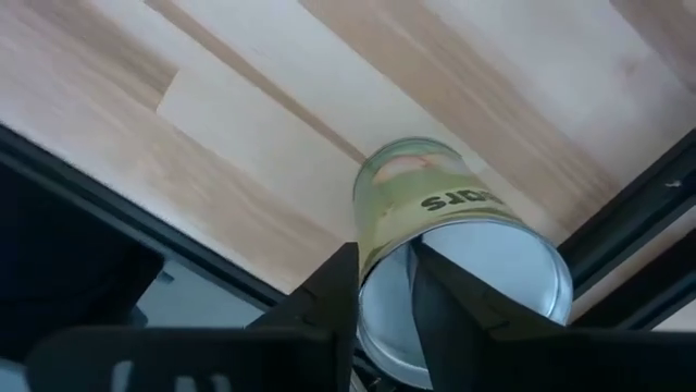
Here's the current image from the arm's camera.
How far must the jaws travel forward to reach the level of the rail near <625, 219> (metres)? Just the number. 0.081
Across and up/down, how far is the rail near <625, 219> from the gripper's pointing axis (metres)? right: 0.140 / down: 0.023
